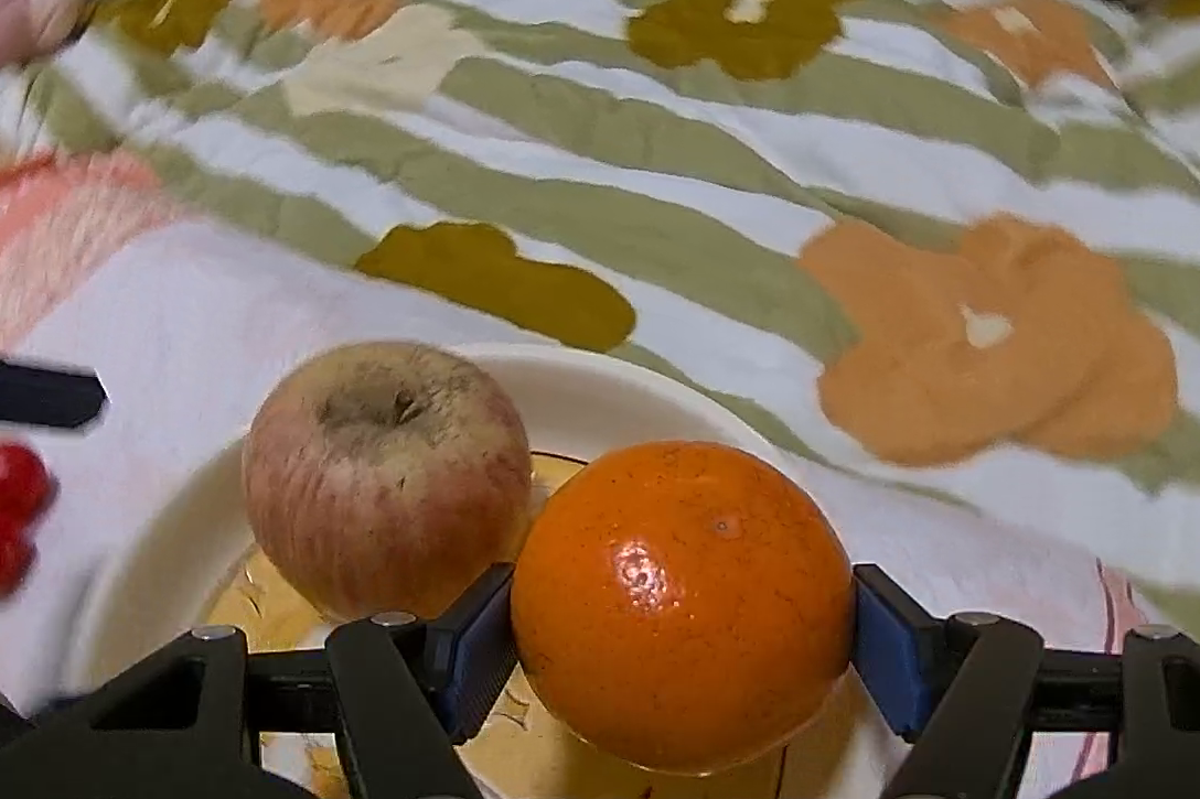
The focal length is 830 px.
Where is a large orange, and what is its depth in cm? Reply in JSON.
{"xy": [681, 584], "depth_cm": 11.3}
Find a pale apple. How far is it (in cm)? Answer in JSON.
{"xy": [387, 460], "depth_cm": 16.2}
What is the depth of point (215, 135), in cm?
80.3
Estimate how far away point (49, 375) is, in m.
0.163
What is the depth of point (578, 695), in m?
0.116
